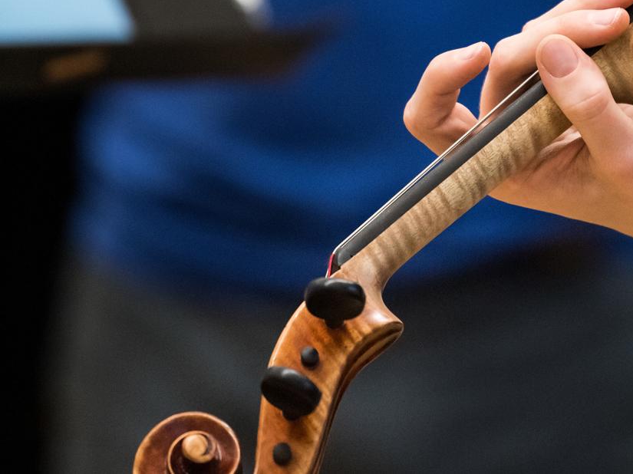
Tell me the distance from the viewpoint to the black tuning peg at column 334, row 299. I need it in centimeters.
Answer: 67
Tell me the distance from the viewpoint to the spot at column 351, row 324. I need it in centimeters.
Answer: 69
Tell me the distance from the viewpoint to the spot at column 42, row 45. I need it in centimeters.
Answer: 85
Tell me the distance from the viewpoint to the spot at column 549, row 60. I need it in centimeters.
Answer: 71
